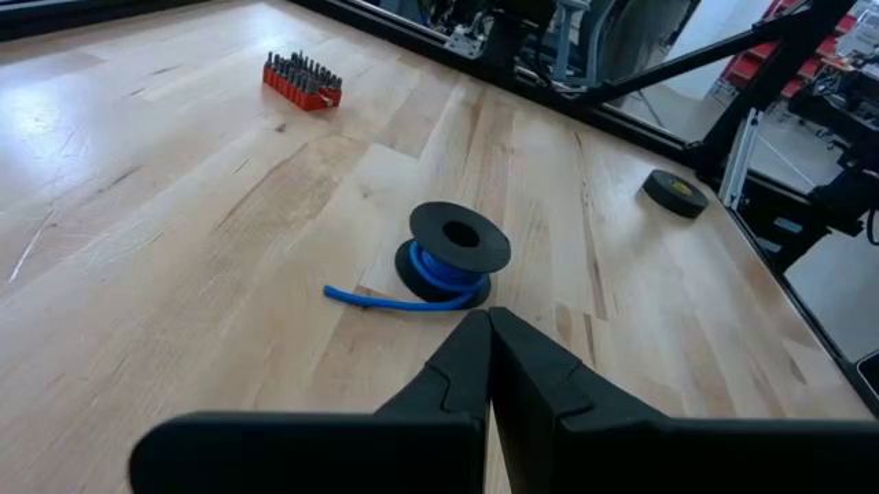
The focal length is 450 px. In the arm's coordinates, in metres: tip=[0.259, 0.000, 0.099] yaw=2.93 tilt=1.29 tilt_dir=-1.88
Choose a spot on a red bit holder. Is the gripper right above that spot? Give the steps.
Red bit holder: at (297, 77)
Where the gripper would land: below the picture
Gap right in the picture ≈ -0.124 m
Gap up in the picture ≈ 0.341 m
Picture right, in the arm's axes = (cos(yaw), sin(yaw)) = (cos(2.93), sin(2.93)) = (-0.978, 0.210)
Picture up, in the arm's axes = (-sin(yaw), cos(yaw)) = (-0.210, -0.978)
Move = gap right · picture right + gap up · picture up = -0.124 · (-0.978, 0.210) + 0.341 · (-0.210, -0.978) = (0.050, -0.360) m
Goal = tip + move = (0.259, 0.000) + (0.050, -0.360) = (0.309, -0.360) m
Length of the move = √(0.050² + (-0.360)²) = 0.363 m
Lined up (within 0.02 m)? 0.363 ≥ 0.02, so no
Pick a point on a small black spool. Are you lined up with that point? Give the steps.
Small black spool: at (456, 233)
Where the gripper would land: below the picture
Gap right in the picture ≈ 0.026 m
Gap up in the picture ≈ 0.164 m
Picture right, in the arm's axes = (cos(yaw), sin(yaw)) = (cos(2.93), sin(2.93)) = (-0.978, 0.210)
Picture up, in the arm's axes = (-sin(yaw), cos(yaw)) = (-0.210, -0.978)
Move = gap right · picture right + gap up · picture up = 0.026 · (-0.978, 0.210) + 0.164 · (-0.210, -0.978) = (-0.060, -0.155) m
Goal = tip + move = (0.259, 0.000) + (-0.060, -0.155) = (0.199, -0.155) m
Length of the move = √((-0.060)² + (-0.155)²) = 0.166 m
Lined up (within 0.02 m)? 0.166 ≥ 0.02, so no
